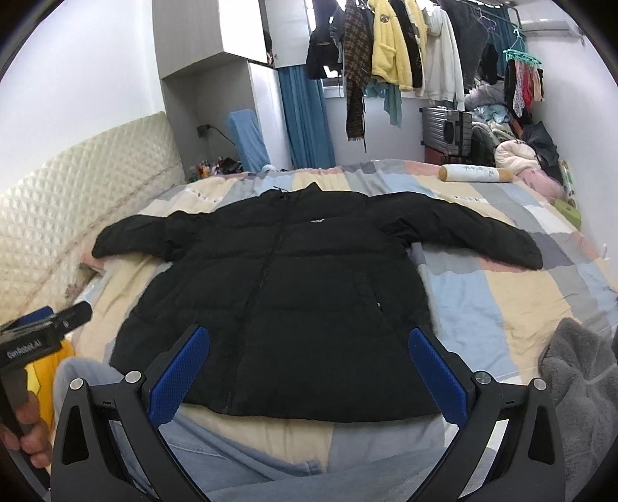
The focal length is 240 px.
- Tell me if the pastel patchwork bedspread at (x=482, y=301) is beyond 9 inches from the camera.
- Yes.
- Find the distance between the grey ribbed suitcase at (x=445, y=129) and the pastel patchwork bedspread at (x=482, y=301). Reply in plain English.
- About 68.6 inches, straight-line.
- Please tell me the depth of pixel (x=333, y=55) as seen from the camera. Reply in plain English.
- 50.1 inches, roughly.
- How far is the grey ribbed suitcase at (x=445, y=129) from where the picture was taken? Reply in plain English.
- It's roughly 57.0 inches from the lens.
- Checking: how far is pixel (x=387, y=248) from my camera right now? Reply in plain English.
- 18.5 inches or so.
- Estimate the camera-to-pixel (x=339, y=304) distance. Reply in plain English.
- It's roughly 14.6 inches from the lens.
